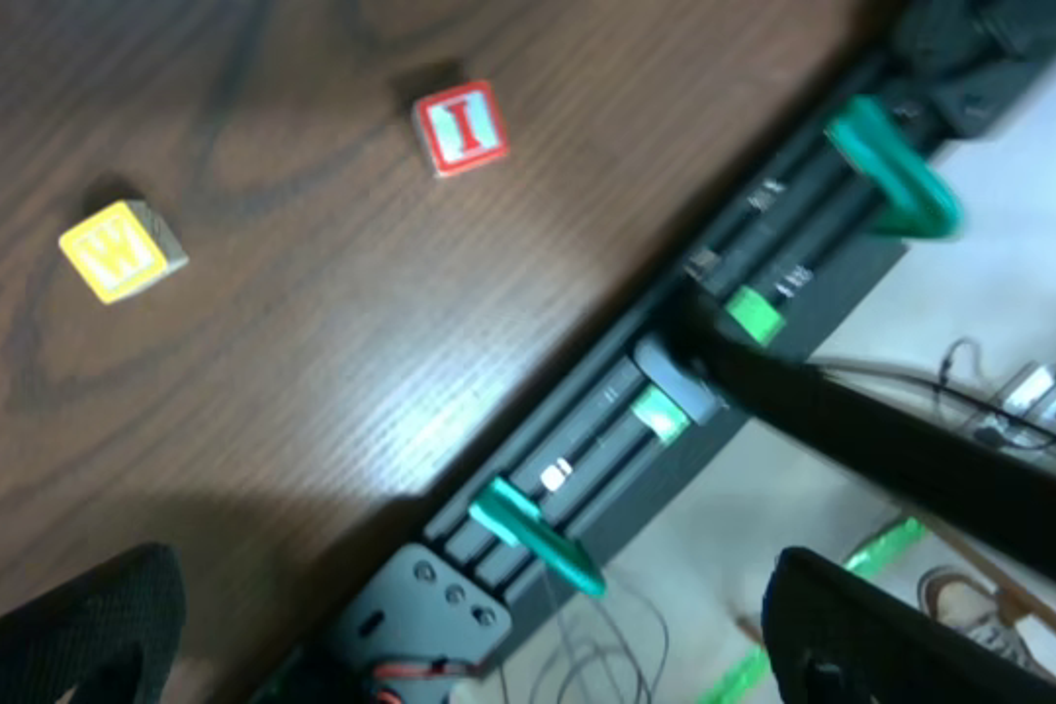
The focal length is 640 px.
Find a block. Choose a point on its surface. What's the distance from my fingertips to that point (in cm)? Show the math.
Where the fingertips would meet: at (461, 578), depth ≈ 9.5 cm
Block: at (122, 247), depth ≈ 24.4 cm
Forward = object depth - fingertip depth = 24.4 - 9.5 = 14.9 cm
Right of the fingertips ≈ -13.3 cm
Down from the fingertips ≈ -7.5 cm
Distance = sqrt(forward^2 + right^2 + down^2) = sqrt(14.9^2 + (-13.3)^2 + (-7.5)^2) = 21.3 cm
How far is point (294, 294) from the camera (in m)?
0.285
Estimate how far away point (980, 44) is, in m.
0.270
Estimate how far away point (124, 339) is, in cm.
28.0
